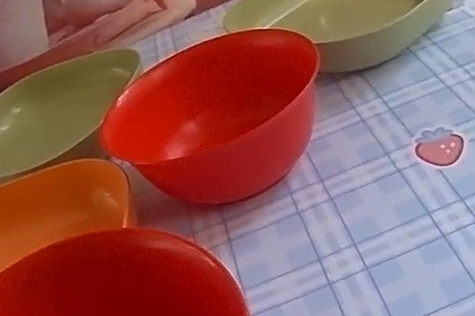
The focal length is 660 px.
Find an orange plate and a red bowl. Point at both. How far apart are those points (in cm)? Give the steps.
Orange plate: pixel (77, 197), depth ≈ 35.2 cm
Red bowl: pixel (189, 130), depth ≈ 36.7 cm
Offset across the image ≈ 7.2 cm
Depth offset = 36.7 − 35.2 = 1.5 cm
Total distance = √(offset across the image² + depth offset²) = √(7.2² + 1.5²) = 7.4 cm
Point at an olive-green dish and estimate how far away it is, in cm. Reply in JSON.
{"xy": [364, 4], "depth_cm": 43.9}
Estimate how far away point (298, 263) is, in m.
0.285
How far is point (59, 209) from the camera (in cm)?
35.8
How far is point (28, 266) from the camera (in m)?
0.193
